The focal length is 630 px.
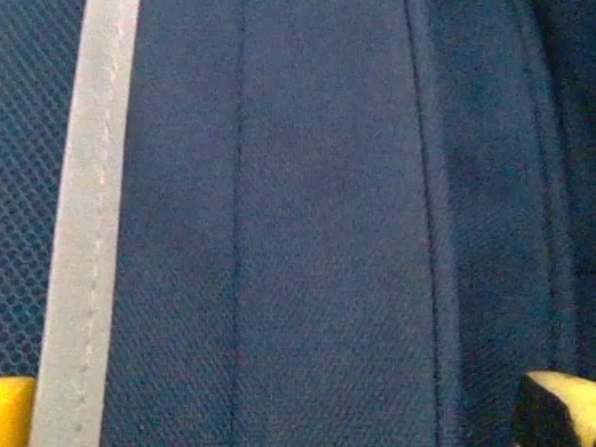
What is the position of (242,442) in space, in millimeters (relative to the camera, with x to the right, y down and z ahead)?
(-8, 33, 96)

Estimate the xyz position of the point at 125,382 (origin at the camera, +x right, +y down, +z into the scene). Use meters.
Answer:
(-0.025, 0.023, 0.093)

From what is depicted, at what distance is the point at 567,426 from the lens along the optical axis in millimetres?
80

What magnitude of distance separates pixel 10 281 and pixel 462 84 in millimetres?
94

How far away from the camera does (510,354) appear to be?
0.12 metres

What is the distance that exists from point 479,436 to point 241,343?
0.155ft

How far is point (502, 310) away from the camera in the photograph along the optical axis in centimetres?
11.9

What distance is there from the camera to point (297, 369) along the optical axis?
3.92 inches

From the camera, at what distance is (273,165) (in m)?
0.11

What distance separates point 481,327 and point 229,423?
5.0 centimetres

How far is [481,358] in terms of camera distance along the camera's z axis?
0.384ft

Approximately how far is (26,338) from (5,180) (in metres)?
0.03

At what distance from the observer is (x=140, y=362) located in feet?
0.31

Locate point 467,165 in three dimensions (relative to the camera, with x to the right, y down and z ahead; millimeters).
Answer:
(33, -11, 125)

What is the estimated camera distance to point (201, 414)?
96 mm

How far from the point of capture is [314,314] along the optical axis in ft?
0.33

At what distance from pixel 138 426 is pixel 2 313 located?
31 mm
